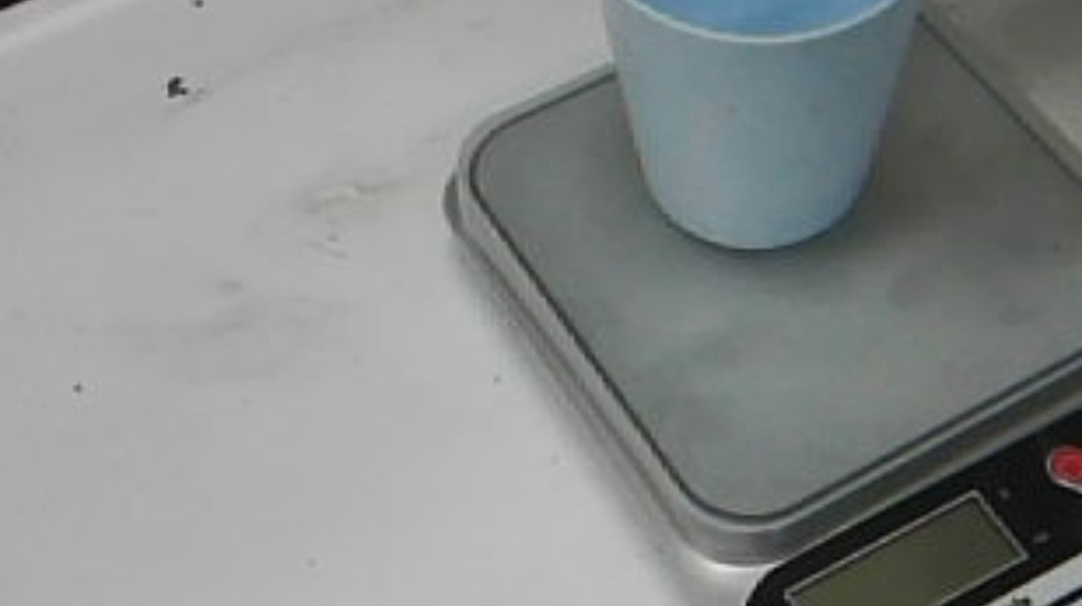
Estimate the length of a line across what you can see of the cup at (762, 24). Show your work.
Actual span ≈ 6.4 cm
Edges: (607, 24), (912, 24)
Apparent span = 912 − 607 = 305 px
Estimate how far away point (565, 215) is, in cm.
43.2
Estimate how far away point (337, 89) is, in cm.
51.1
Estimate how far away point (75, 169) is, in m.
0.497
